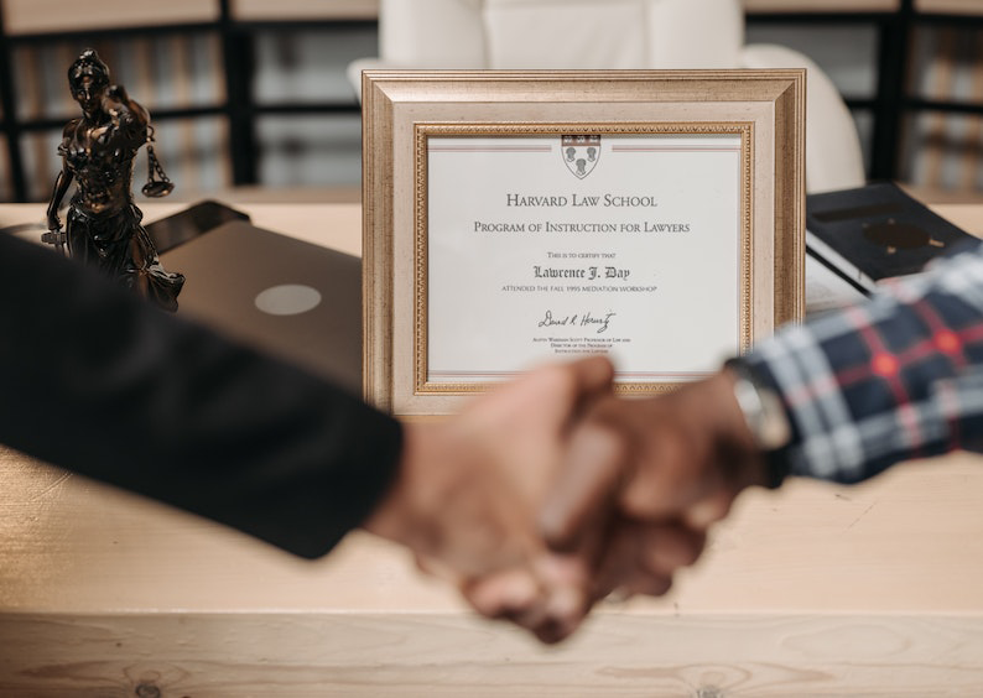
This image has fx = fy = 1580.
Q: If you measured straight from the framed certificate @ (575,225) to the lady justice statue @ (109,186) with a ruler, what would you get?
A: Just about 0.38 m.
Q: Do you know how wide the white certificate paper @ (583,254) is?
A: Best guess: 0.25 m.
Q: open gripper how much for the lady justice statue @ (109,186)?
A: I'd put it at 0.09 m.
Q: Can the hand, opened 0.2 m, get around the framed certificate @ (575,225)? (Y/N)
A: N
